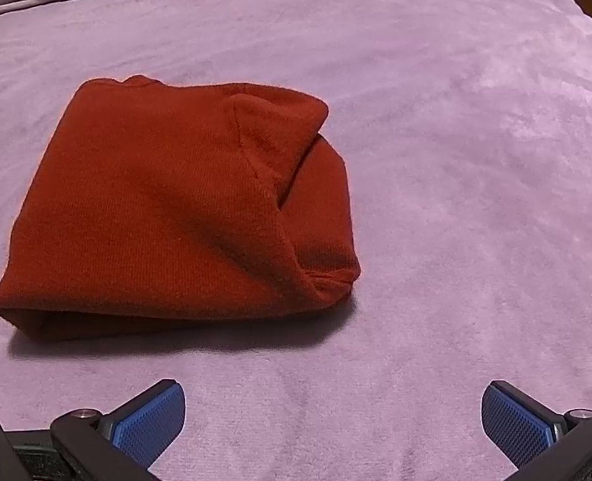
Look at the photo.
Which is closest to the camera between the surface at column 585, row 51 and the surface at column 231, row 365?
The surface at column 231, row 365
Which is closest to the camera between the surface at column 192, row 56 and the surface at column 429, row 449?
The surface at column 429, row 449
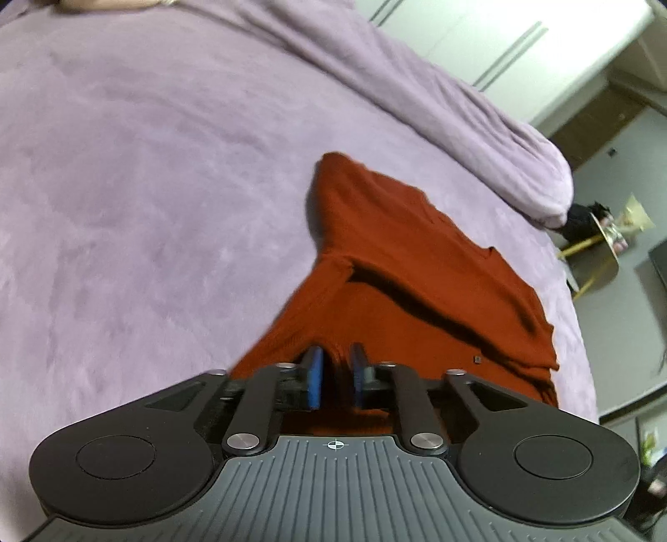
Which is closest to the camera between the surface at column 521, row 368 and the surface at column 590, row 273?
The surface at column 521, row 368
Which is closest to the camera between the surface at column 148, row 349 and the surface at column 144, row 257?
The surface at column 148, row 349
